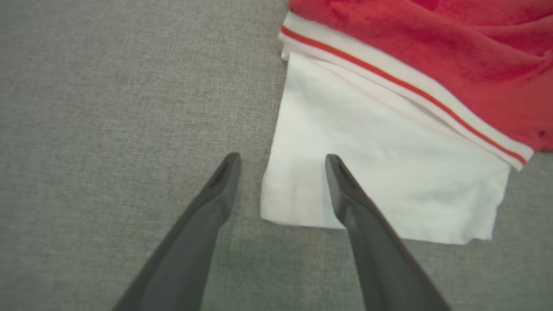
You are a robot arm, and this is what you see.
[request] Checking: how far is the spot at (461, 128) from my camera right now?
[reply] 12.4 cm
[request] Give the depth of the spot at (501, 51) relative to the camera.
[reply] 12.2 cm
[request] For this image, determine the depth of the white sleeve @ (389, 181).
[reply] 11.6 cm
